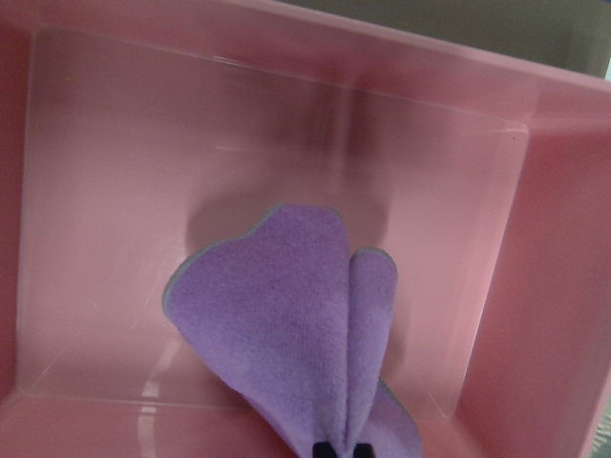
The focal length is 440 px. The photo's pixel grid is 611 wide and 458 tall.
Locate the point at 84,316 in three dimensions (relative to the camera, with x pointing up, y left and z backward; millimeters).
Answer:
(-54, 135, -268)

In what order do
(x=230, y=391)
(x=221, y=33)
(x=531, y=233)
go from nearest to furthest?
(x=221, y=33) < (x=531, y=233) < (x=230, y=391)

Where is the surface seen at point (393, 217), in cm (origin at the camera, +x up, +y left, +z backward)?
(0.7, -5.6, -28.4)

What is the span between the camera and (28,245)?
253 mm

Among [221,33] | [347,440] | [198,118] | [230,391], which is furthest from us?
[230,391]

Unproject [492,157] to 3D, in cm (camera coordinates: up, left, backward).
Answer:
(4.5, -12.0, -28.5)

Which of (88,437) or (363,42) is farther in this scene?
(88,437)

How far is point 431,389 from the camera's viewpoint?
31.8 centimetres

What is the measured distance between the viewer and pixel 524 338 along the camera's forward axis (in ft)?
0.88

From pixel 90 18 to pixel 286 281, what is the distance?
0.516 ft

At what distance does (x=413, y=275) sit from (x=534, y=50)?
161mm

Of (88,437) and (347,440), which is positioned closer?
(347,440)

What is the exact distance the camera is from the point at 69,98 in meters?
0.24

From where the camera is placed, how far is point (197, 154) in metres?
0.26

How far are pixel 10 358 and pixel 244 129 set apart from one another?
7.68 inches

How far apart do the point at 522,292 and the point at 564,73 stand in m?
0.15

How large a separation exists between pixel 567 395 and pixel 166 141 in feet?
0.85

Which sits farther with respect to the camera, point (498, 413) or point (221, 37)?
point (498, 413)

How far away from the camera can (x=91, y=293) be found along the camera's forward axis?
266mm

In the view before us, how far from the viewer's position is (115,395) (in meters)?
0.28

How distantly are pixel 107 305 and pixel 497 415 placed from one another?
255mm

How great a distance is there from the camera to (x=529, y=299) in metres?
0.27

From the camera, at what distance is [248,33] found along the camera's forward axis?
0.19 metres
